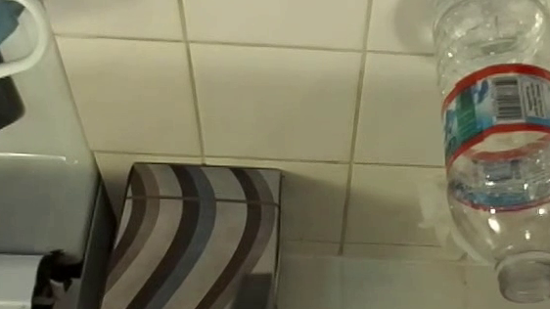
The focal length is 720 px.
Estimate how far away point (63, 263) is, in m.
0.532
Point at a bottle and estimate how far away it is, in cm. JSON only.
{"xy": [516, 190], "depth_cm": 30.8}
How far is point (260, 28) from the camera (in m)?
0.437
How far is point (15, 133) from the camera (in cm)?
53.2
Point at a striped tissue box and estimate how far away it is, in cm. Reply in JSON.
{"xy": [199, 224], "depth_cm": 51.8}
